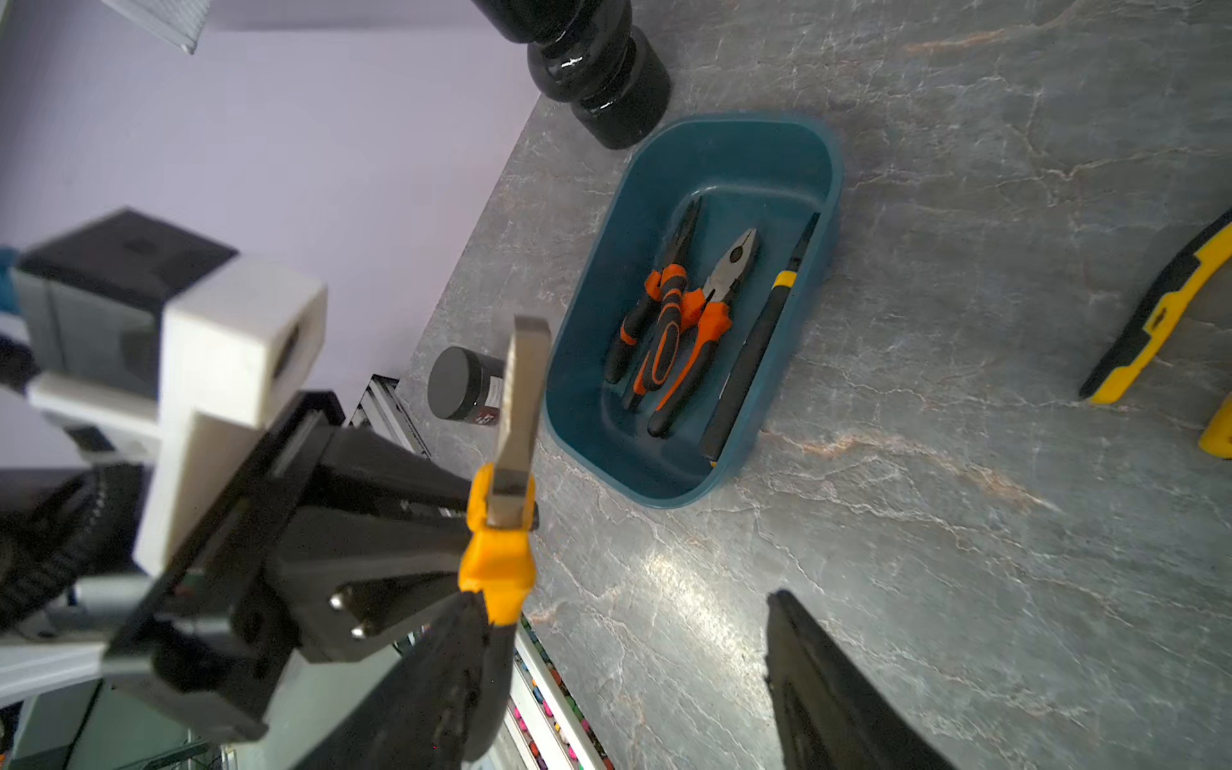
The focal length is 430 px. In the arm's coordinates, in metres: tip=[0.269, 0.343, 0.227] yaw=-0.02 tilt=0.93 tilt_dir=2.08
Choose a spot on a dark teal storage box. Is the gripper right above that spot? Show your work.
Dark teal storage box: at (763, 164)
Going straight down, the gripper lands at: (818, 555)
Gap right in the picture ≈ -0.001 m
Gap up in the picture ≈ 0.249 m
Picture right, in the arm's axes = (cos(yaw), sin(yaw)) = (cos(-0.02), sin(-0.02)) = (1.000, -0.020)
Picture up, in the arm's axes = (-sin(yaw), cos(yaw)) = (0.020, 1.000)
Move = gap right · picture right + gap up · picture up = -0.001 · (1.000, -0.020) + 0.249 · (0.020, 1.000) = (0.004, 0.249) m
Goal = tip + move = (0.269, 0.343) + (0.004, 0.249) = (0.273, 0.592) m
Distance to move = √(0.004² + 0.249²) = 0.249 m
Lined up (within 0.02 m)? 0.249 ≥ 0.02, so no
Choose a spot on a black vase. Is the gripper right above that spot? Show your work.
Black vase: at (597, 68)
Going straight down, the gripper lands at: (818, 555)
Gap right in the picture ≈ -0.110 m
Gap up in the picture ≈ 0.347 m
Picture right, in the arm's axes = (cos(yaw), sin(yaw)) = (cos(-0.02), sin(-0.02)) = (1.000, -0.020)
Picture up, in the arm's axes = (-sin(yaw), cos(yaw)) = (0.020, 1.000)
Move = gap right · picture right + gap up · picture up = -0.110 · (1.000, -0.020) + 0.347 · (0.020, 1.000) = (-0.103, 0.349) m
Goal = tip + move = (0.269, 0.343) + (-0.103, 0.349) = (0.166, 0.692) m
Distance to move = √((-0.103)² + 0.349²) = 0.364 m
Lined up (within 0.02 m)? 0.364 ≥ 0.02, so no
